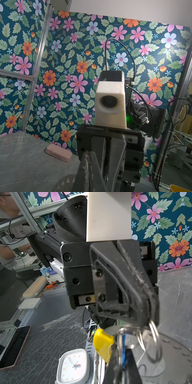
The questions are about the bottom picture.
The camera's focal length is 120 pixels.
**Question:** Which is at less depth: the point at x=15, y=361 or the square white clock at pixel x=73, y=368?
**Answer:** The square white clock at pixel x=73, y=368.

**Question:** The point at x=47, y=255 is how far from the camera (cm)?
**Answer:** Roughly 39.0 centimetres.

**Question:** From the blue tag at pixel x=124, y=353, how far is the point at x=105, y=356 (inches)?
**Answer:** Roughly 1.2 inches.

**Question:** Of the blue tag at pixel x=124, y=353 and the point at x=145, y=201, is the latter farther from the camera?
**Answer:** Yes.

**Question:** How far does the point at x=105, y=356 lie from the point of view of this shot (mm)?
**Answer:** Roughly 102 millimetres.

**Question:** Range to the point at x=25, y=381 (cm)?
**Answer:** Roughly 48.1 centimetres.

